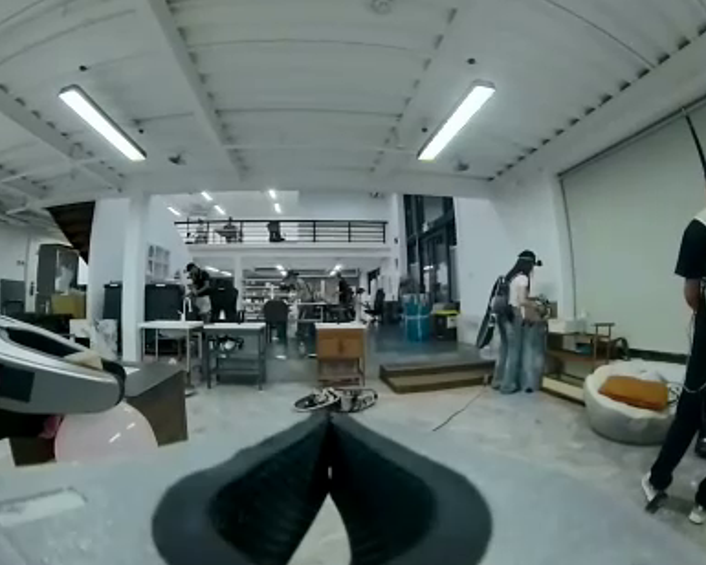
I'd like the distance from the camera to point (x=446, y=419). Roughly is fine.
Roughly 2.44 meters from the viewpoint.
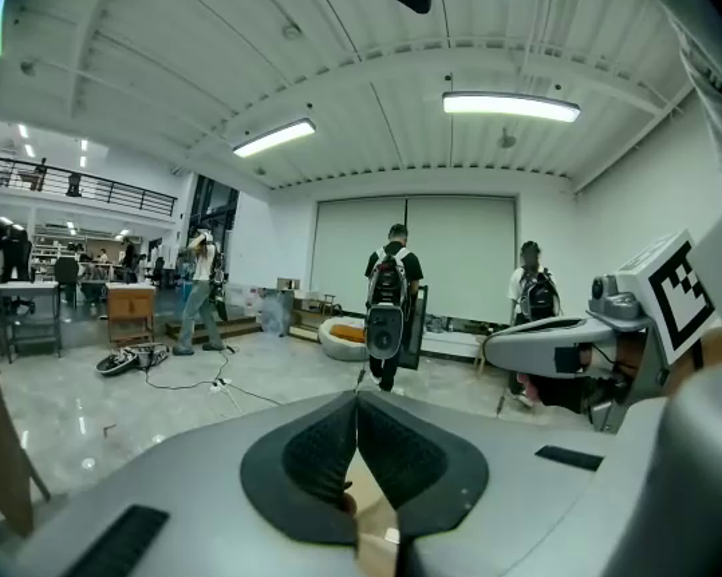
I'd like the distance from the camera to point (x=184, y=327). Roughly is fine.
Roughly 1.95 meters from the viewpoint.
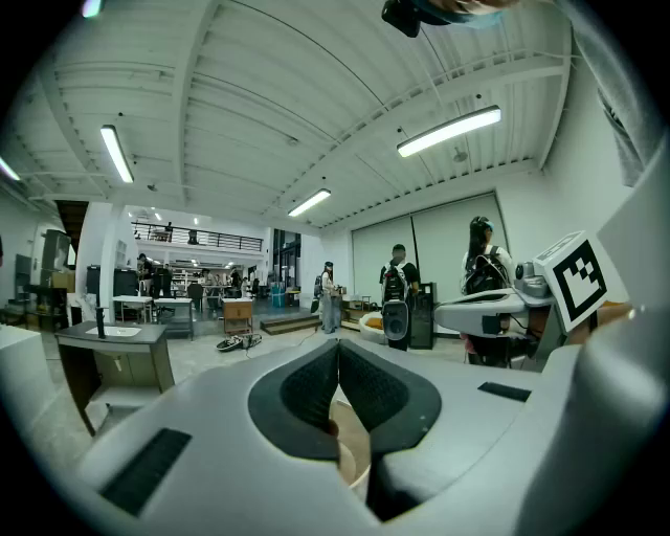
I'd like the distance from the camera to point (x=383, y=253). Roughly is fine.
Roughly 3.91 meters from the viewpoint.
